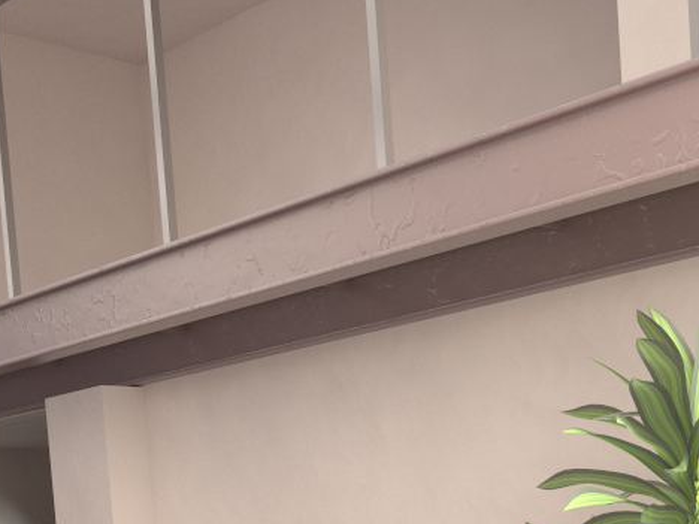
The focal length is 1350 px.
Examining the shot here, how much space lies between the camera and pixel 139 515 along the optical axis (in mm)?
5165

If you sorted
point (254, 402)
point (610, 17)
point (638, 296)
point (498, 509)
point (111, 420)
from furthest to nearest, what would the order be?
point (610, 17)
point (111, 420)
point (254, 402)
point (498, 509)
point (638, 296)

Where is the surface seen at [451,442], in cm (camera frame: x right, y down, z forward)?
(31, 53, 413)

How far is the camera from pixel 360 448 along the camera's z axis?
441 centimetres

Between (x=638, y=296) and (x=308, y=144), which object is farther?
(x=308, y=144)

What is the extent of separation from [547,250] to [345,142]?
3453mm

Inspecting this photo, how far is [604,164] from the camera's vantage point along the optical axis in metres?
2.96

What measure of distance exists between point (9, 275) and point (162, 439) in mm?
896

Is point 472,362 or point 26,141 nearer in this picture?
point 472,362

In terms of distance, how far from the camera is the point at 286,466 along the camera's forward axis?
467cm

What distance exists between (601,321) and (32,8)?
15.8ft

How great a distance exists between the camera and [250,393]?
4.84m

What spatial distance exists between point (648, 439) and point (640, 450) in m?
0.08

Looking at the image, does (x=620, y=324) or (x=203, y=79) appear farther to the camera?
(x=203, y=79)

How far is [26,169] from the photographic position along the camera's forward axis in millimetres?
7935

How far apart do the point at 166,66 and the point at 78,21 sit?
65 centimetres

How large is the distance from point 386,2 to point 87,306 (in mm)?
3291

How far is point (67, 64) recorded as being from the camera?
27.2 feet

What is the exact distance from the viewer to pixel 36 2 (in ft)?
25.2

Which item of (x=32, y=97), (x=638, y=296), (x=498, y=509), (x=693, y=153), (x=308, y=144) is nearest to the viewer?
(x=693, y=153)

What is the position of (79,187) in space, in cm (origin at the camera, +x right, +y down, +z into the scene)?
(-151, -38, 815)

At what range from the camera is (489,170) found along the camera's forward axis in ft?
10.5

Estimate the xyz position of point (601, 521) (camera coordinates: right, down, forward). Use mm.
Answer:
(545, 544, 2893)
